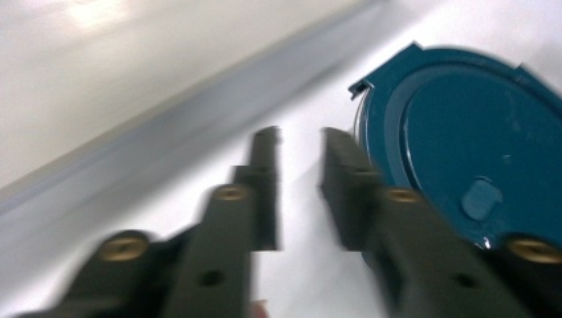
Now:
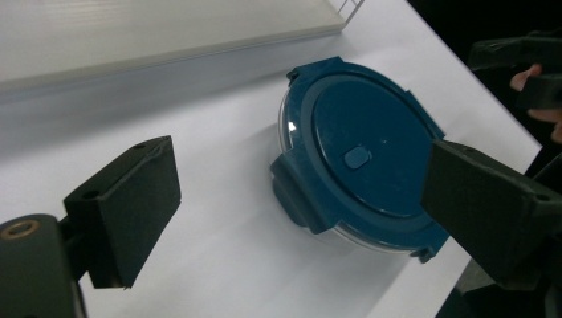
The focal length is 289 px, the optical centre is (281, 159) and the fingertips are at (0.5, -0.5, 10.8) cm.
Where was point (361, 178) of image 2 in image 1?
[493, 230]
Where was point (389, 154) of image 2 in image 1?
[518, 178]
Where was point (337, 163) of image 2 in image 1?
[454, 217]
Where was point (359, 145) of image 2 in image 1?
[477, 176]
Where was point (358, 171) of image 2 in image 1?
[487, 223]
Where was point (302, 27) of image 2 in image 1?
[342, 1]
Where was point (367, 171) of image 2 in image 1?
[499, 217]
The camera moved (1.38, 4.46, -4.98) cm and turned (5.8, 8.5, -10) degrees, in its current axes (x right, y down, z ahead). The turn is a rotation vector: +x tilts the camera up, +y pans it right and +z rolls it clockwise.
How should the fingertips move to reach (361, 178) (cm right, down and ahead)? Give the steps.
In image 1: (493, 230)
Lens distortion: small
With the camera's turn undone = (493, 230) rotated by (-5.8, -8.5, 10) degrees = (423, 285)
Shift in y = 285 - 178 = 107 px
Pixels from centre = 285 - 159 = 126 px
Depth = (focal length * move down - pixels from centre * move ahead) / shift = (289 * 4.46 - 126 * (-4.98)) / 107 = (1288.94 - (-627.48)) / 107 = 1916.42 / 107 = 17.9 cm
Right of the camera = (x - centre x) * depth / focal length = (361 - 281) * 17.9 / 289 = 5.0 cm
Down from the camera = (y - centre y) * depth / focal length = (178 - 159) * 17.9 / 289 = 1.2 cm
From the fingertips = (right, down, depth) - fingertips = (5.0, 1.2, 17.9) - (0.5, -0.5, 10.8) = (4.5, 1.7, 7.1) cm
Would the fingertips close on that exact spot? no
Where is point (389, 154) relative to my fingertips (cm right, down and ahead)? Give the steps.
In image 1: (518, 178)
Lens distortion: small
With the camera's turn undone = (518, 178) rotated by (-5.8, -8.5, 10) degrees = (449, 238)
Shift in y = 238 - 154 = 84 px
Pixels from centre = 238 - 159 = 79 px
Depth = (focal length * move down - pixels from centre * move ahead) / shift = (289 * 4.46 - 79 * (-4.98)) / 84 = (1288.94 - (-393.42)) / 84 = 1682.36 / 84 = 20.0 cm
Right of the camera = (x - centre x) * depth / focal length = (389 - 281) * 20.0 / 289 = 7.5 cm
Down from the camera = (y - centre y) * depth / focal length = (154 - 159) * 20.0 / 289 = -0.3 cm
From the fingertips = (right, down, depth) - fingertips = (7.5, -0.3, 20.0) - (0.5, -0.5, 10.8) = (7.0, 0.2, 9.2) cm
Would the fingertips close on that exact spot? no
